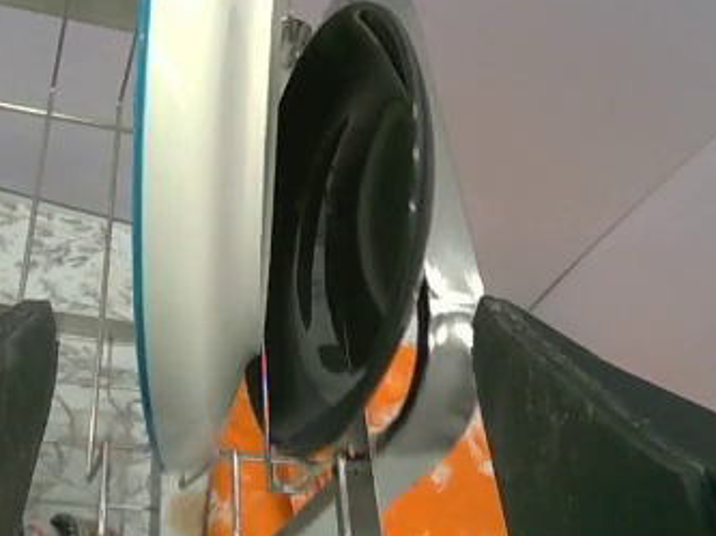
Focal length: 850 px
Question: If the camera pans right, will the white plate @ (x=207, y=59) drift toward the middle of the frame?
Answer: No

Question: Suppose the white plate @ (x=207, y=59) and a cup placed at the exact middle of the image trade positions. Which way does the cup travel, left or right?
Answer: Left

